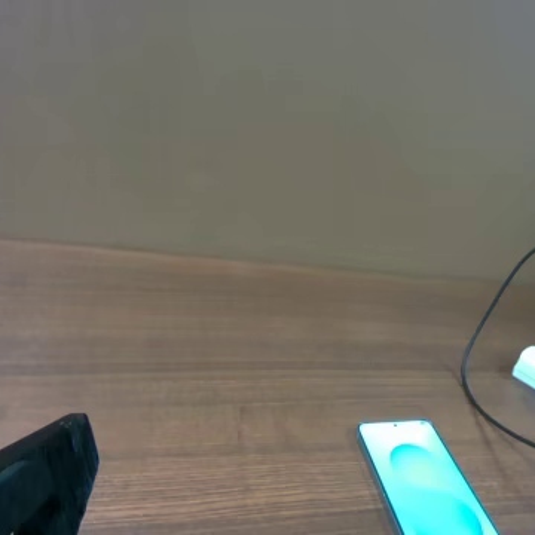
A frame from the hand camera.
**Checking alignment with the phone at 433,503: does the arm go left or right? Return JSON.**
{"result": "right"}

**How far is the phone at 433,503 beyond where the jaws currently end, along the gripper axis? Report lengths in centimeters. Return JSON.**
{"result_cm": 16.0}

